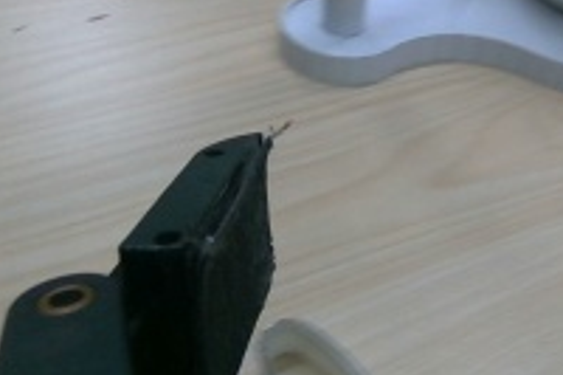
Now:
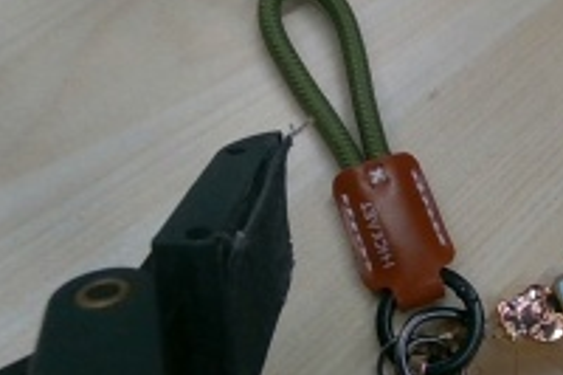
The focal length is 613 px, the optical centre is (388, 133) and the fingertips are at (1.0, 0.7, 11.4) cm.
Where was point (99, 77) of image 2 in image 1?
[494, 145]
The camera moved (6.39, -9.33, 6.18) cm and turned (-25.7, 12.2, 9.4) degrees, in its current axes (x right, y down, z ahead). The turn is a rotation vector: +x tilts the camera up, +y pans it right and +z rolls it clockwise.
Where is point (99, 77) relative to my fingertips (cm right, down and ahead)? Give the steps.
Same point in image 1: (494, 145)
Lens distortion: small
Without the rotation = (494, 145) rotated by (25.7, -12.2, -9.4) degrees = (341, -154)
Disparity in x = 341 - 99 = 242 px
Pixels from centre = 341 - 388 = -47 px
Depth = (focal length * move right - pixels from centre * move ahead) / disparity = (613 * 6.39 - (-47) * 6.18) / 242 = (3917.07 - (-290.46)) / 242 = 4207.53 / 242 = 17.4 cm
Right of the camera = (x - centre x) * depth / focal length = (99 - 388) * 17.4 / 613 = -8.2 cm
Down from the camera = (y - centre y) * depth / focal length = (77 - 133) * 17.4 / 613 = -1.6 cm
Offset = (right, down, depth) - fingertips = (-8.2, -1.6, 17.4) - (1.0, 0.7, 11.4) = (-9.2, -2.3, 6.0) cm
If I closed now, would that point be between the fingertips? no
